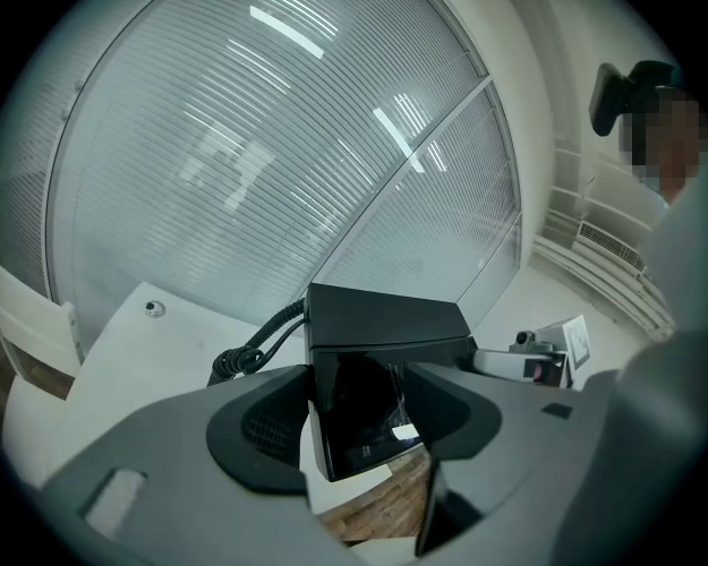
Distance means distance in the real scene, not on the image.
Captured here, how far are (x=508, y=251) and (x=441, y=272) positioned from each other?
1.044 meters

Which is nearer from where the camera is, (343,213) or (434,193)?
(343,213)

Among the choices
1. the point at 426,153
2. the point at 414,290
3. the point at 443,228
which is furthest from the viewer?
the point at 414,290

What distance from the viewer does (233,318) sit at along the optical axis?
0.532m

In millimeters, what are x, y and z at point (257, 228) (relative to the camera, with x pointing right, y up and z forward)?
(-295, 169, 471)

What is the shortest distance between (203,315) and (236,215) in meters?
0.333

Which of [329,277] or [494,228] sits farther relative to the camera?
[494,228]

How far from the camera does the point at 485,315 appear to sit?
188.8 cm

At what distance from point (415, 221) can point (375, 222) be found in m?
0.201

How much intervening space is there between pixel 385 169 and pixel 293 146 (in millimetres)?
316

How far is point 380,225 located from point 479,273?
43.50 inches

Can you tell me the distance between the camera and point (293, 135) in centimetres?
37.7

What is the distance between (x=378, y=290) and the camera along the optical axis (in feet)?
2.690

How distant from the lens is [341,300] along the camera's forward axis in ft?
0.407

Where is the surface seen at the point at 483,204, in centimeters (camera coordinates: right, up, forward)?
(77.5, 47.4, 83.3)

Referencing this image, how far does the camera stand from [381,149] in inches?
19.40

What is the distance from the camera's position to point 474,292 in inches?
52.78

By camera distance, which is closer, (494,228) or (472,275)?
(494,228)

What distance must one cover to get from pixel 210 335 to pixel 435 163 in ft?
3.367

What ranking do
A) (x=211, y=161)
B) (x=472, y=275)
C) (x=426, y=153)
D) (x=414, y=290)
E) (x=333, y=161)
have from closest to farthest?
(x=211, y=161) < (x=333, y=161) < (x=426, y=153) < (x=414, y=290) < (x=472, y=275)

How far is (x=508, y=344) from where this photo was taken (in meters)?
1.634

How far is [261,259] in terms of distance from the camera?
0.524 m

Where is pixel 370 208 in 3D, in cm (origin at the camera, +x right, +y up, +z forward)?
(6.1, 26.6, 58.2)
